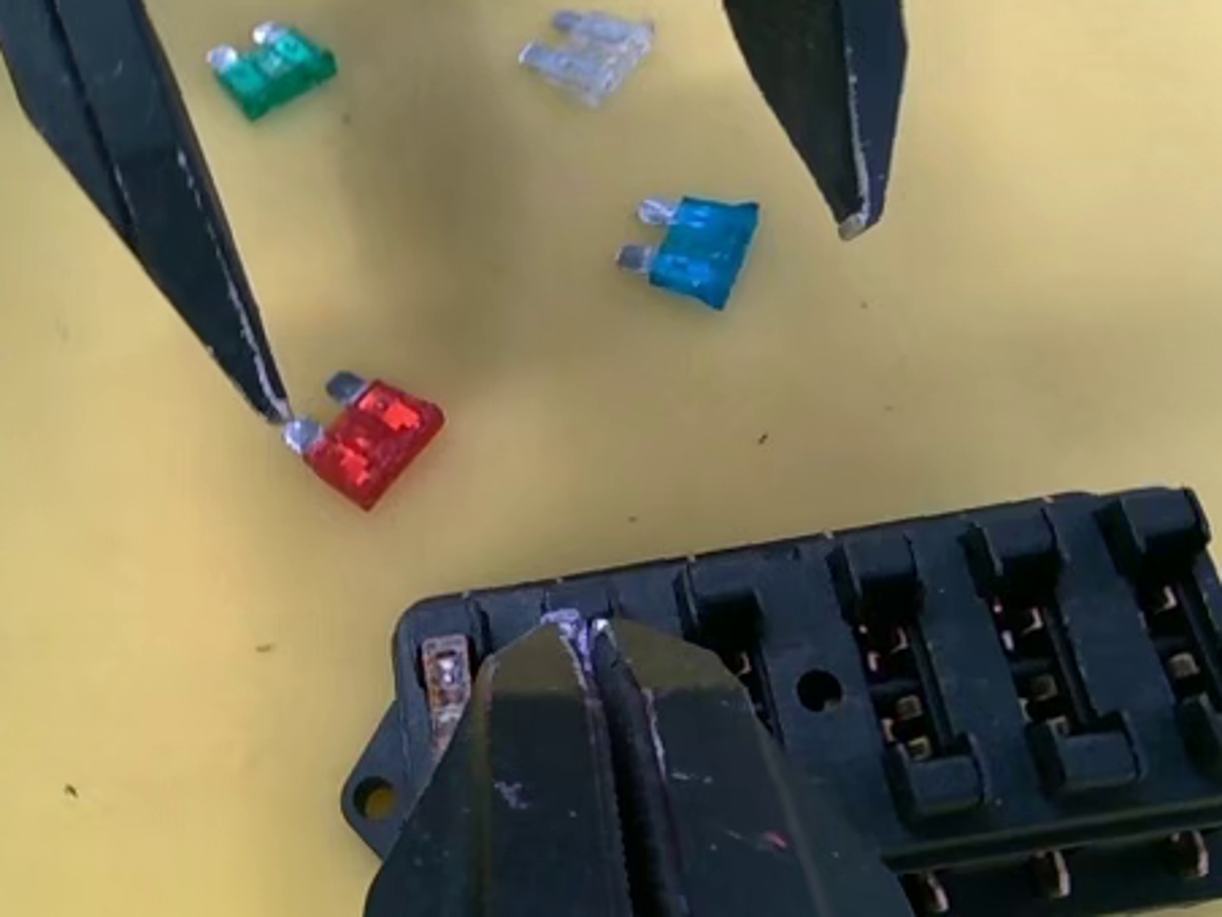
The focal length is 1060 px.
In the real world, how wide is the green fuse seen at (x=274, y=79), in m? 0.018m
Find the distance between the green fuse seen at (x=274, y=79) and the camera. Answer in m. 0.183m
Depth to the grey fuse seen at (x=590, y=50), please. Answer in m. 0.187m
